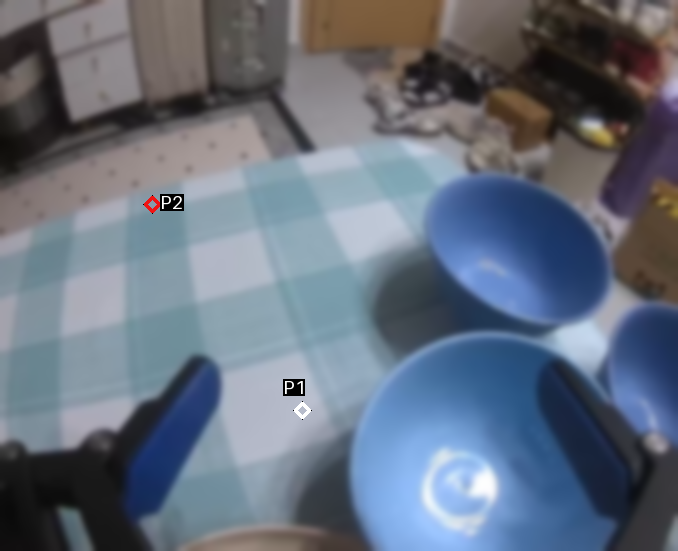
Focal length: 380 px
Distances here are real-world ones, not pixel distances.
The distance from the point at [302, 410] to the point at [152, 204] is 35.2 cm.
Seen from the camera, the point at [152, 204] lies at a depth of 47.8 cm.
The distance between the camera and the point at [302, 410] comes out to 32.0 cm.
